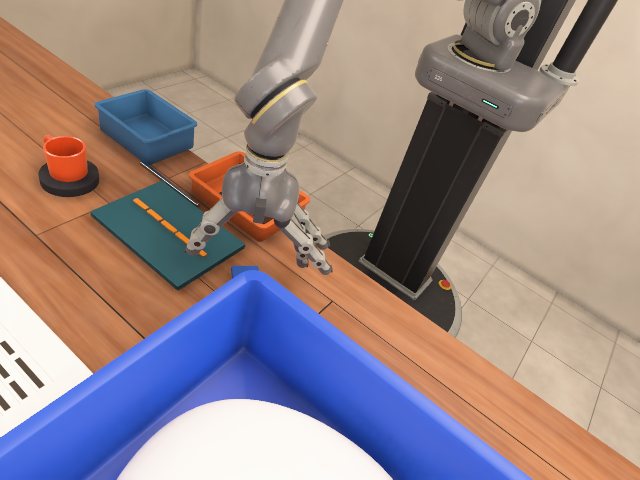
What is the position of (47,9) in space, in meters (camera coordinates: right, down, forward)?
(-1.255, -1.062, 2.175)

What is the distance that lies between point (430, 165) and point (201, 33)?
213.3 centimetres

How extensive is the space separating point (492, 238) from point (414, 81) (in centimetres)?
84.3

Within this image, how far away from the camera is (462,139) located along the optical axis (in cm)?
126.8

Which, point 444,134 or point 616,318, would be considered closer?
point 444,134

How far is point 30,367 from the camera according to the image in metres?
0.637

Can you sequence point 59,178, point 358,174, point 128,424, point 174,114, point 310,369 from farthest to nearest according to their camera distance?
point 358,174, point 174,114, point 59,178, point 310,369, point 128,424

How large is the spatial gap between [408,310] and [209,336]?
39.8 cm

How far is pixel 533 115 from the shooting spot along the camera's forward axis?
96.8 centimetres

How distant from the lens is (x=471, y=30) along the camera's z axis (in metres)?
1.057

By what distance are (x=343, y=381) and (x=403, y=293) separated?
105.3 centimetres

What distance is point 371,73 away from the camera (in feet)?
7.591

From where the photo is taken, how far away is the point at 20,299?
27.87 inches

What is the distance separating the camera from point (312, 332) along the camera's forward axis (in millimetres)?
609

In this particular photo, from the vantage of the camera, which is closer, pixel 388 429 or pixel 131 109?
pixel 388 429

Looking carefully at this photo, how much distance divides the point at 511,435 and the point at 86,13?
2.580 meters

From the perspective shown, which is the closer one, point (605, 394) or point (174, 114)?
point (174, 114)

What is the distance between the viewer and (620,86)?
172.4 centimetres

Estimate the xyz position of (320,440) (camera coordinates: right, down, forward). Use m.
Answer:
(0.001, 0.243, 0.571)

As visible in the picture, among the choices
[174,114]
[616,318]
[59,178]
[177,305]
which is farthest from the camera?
[616,318]

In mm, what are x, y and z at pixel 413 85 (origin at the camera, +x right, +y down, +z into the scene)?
(437, -723, 2209)

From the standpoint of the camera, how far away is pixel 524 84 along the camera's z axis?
99.1 cm

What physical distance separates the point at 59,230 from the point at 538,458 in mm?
867
